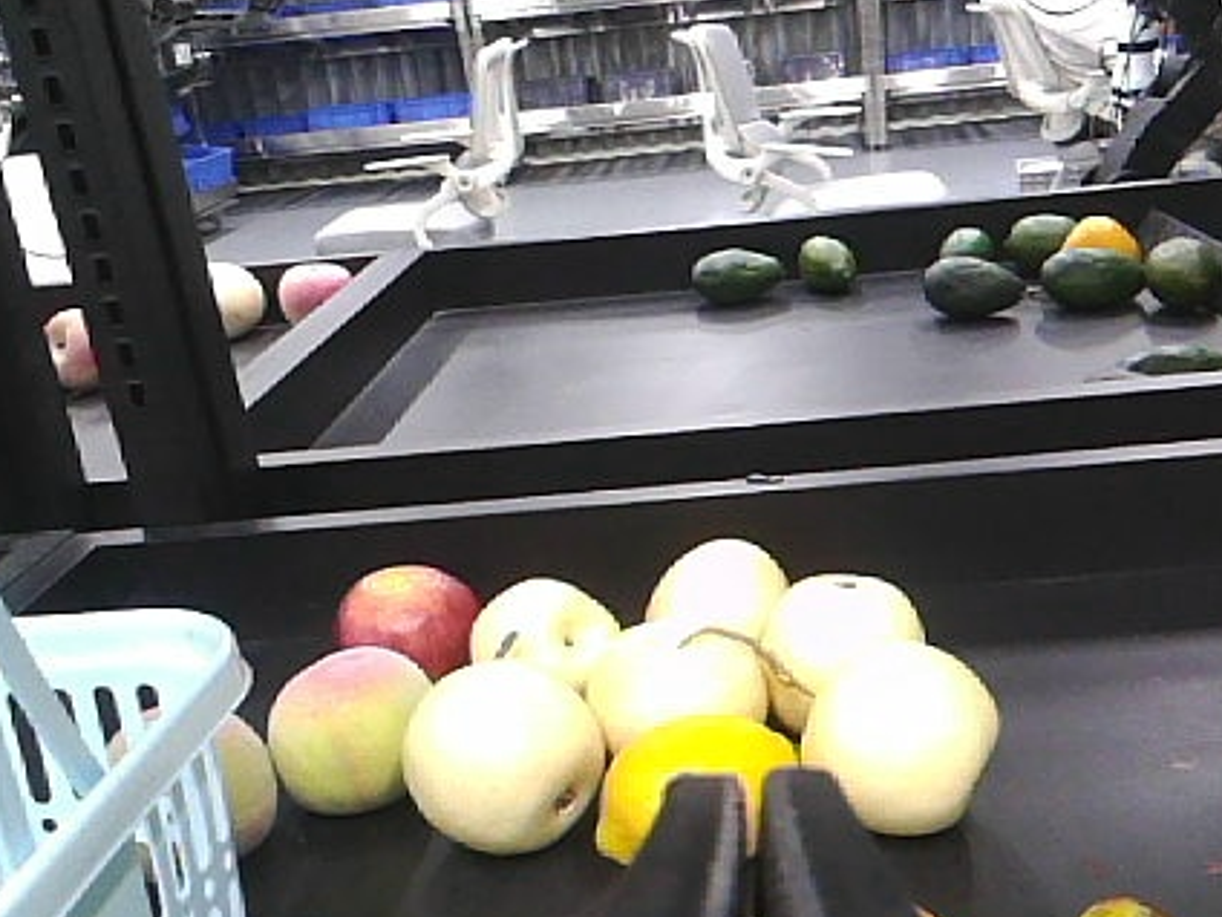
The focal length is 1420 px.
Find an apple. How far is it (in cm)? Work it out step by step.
Location: (505, 745)
Opposite edges: (404, 756), (603, 756)
Span in the image = 603 - 404 = 199 px
Physical span ≈ 8.5 cm
Depth = focal length · physical span / span in the image = 1420 · 8.5 / 199 = 60.7 cm
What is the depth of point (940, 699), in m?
0.587
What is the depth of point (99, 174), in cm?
79.6
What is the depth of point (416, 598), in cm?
74.0
